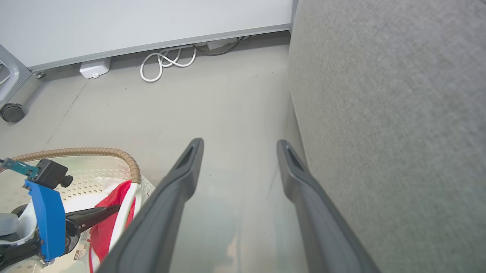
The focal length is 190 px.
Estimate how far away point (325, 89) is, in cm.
18.6
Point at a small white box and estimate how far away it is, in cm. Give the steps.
Pixel: (94, 69)
Endpoints: (80, 72), (110, 66)
Size in the image = sqrt((110 - 80)**2 + (72 - 66)**2) = 31 px
Real size ~ 10.1 cm
Depth = focal length * real size / size in the image = 190 * 10.1 / 31 = 61.9 cm
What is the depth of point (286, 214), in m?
0.343
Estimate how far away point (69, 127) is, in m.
0.530
